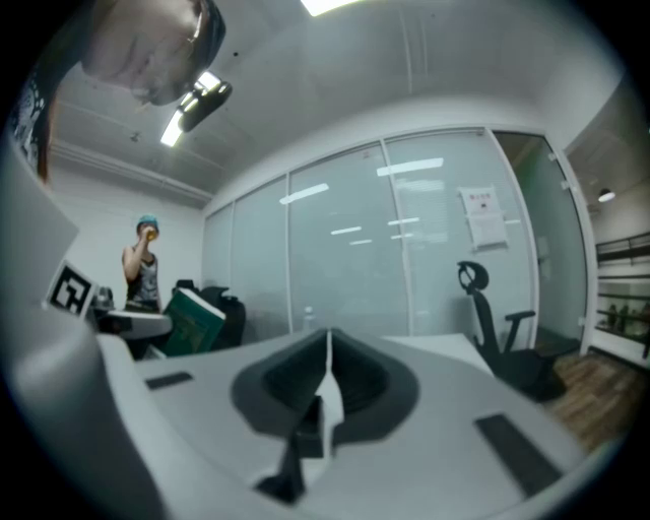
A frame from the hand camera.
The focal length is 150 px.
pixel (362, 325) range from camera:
4 ft
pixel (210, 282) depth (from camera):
7 ft
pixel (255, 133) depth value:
7 ft
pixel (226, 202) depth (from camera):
7 ft
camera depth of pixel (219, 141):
7 ft
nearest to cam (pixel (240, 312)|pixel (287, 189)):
Pixel (240, 312)
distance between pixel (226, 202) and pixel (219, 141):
4 ft
